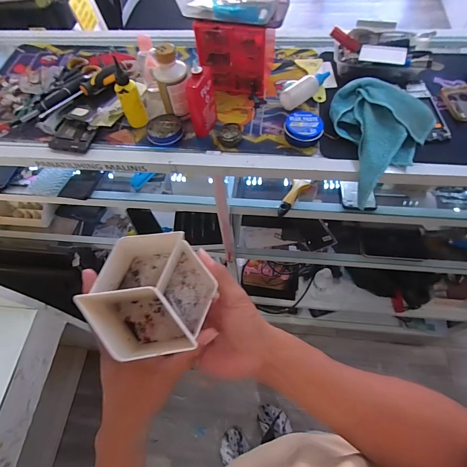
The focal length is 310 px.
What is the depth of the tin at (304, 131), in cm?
52.3
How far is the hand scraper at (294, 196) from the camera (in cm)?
70.7
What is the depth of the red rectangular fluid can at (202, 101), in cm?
50.3
